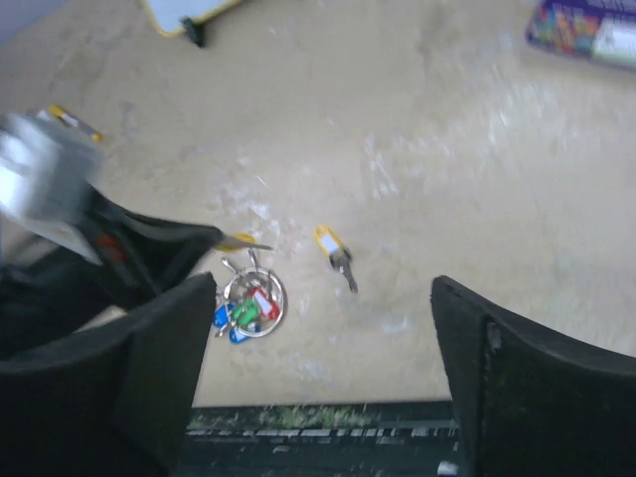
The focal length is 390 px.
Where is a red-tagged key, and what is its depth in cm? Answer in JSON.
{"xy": [270, 310], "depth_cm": 48.0}
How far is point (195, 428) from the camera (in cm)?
51.9
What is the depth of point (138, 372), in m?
0.09
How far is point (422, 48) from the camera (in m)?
0.42
